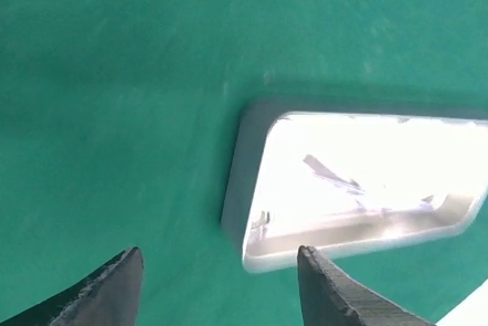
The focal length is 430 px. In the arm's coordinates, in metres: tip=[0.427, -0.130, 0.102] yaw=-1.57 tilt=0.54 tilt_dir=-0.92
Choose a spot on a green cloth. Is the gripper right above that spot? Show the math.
Green cloth: at (76, 58)
Where the gripper would land: (154, 154)
Gap right in the image ≈ -0.028 m
Gap up in the image ≈ 0.050 m
Image right, in the arm's axes = (cos(yaw), sin(yaw)) = (cos(-1.57), sin(-1.57)) = (0.001, -1.000)
Image up, in the arm's axes = (-sin(yaw), cos(yaw)) = (1.000, 0.001)
Move = gap right · image right + gap up · image up = -0.028 · (0.001, -1.000) + 0.050 · (1.000, 0.001) = (0.050, 0.028) m
Target = tip + move = (0.427, -0.130) + (0.050, 0.028) = (0.477, -0.102) m
Distance to move = √(0.050² + 0.028²) = 0.057 m
Lined up (within 0.02 m)? 0.057 ≥ 0.02, so no
